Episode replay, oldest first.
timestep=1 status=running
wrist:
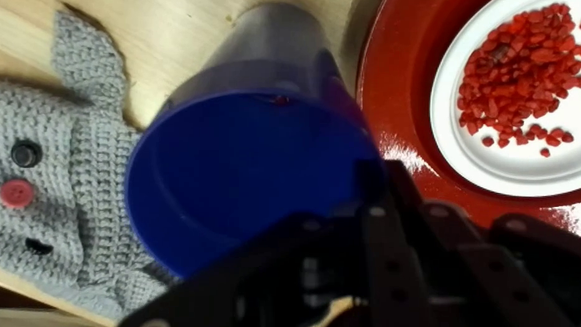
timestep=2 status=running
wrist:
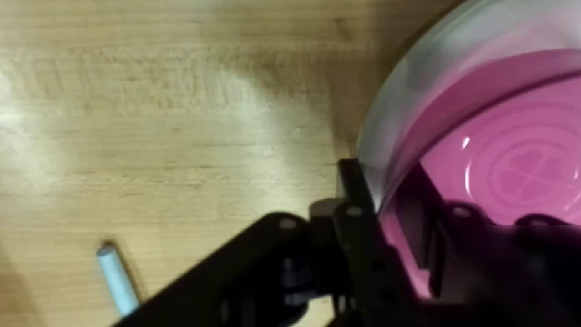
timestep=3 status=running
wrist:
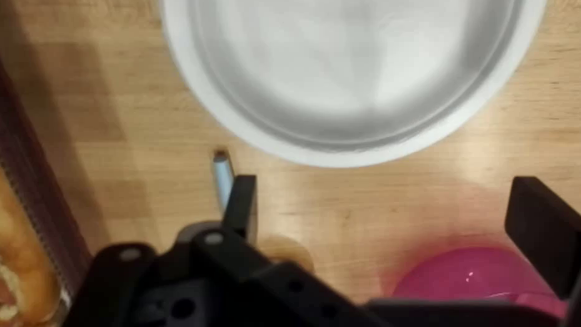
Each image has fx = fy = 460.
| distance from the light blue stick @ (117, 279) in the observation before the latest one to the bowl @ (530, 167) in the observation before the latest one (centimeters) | 18.2 |
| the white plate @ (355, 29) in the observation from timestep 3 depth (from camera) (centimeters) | 20.4 |
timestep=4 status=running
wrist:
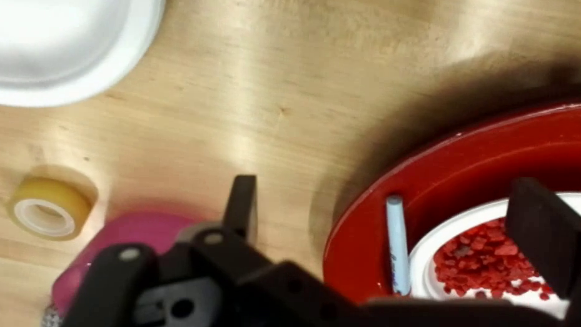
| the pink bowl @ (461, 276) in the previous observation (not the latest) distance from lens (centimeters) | 26.8 |
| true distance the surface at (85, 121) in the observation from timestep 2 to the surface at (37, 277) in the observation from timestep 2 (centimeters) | 9.0 |
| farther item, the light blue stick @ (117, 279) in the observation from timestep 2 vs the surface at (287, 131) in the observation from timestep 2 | light blue stick @ (117, 279) in the observation from timestep 2 |
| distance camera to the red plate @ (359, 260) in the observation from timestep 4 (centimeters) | 27.3 |
